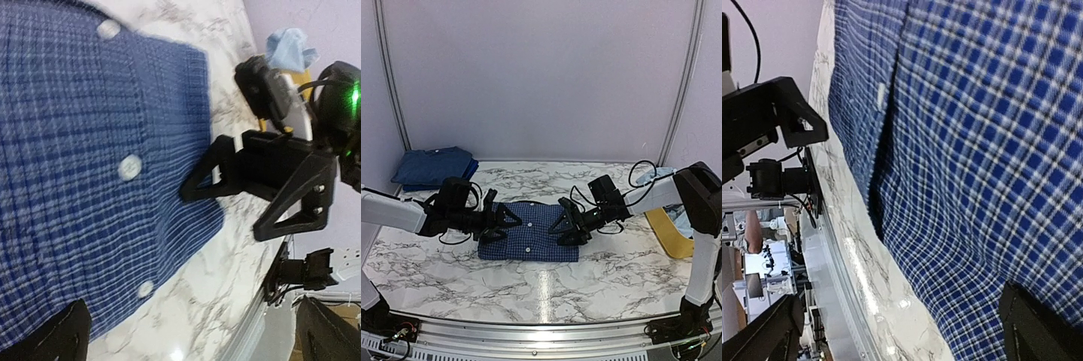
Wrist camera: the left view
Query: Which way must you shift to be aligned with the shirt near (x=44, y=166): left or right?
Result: left
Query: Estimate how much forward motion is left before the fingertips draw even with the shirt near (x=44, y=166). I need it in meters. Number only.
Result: 0.035
